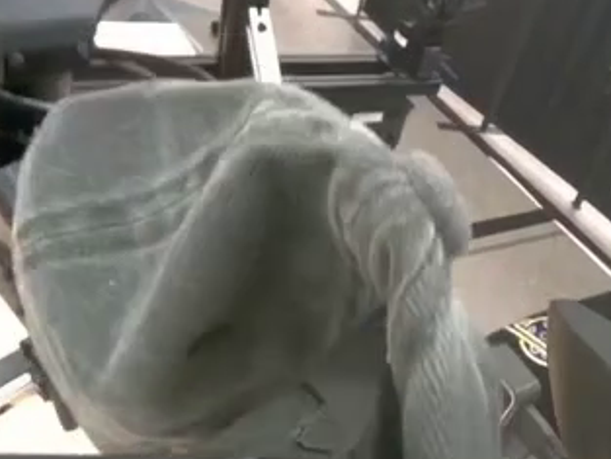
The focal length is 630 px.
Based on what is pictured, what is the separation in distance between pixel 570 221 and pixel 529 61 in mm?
657

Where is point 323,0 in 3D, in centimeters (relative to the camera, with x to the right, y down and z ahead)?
(10.1, -119.4, 332.4)

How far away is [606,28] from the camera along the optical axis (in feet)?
6.581

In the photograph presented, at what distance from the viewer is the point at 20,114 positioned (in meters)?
0.263

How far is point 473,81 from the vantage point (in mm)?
2630

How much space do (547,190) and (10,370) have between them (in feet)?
7.475

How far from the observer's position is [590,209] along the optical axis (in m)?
2.203

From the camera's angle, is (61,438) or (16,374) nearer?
(16,374)

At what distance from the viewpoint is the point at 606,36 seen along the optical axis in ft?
6.607

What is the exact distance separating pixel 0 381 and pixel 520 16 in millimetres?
2449

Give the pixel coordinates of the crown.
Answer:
(198, 262)

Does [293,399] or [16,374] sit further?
[16,374]

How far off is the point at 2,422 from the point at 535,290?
177.7 cm

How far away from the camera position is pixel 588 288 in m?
1.897

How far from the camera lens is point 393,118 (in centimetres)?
79.8

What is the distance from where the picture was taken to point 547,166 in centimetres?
236.4

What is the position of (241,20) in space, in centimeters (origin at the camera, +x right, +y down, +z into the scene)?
(-6.0, -20.5, 63.8)

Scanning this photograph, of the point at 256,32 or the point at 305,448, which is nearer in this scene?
the point at 305,448
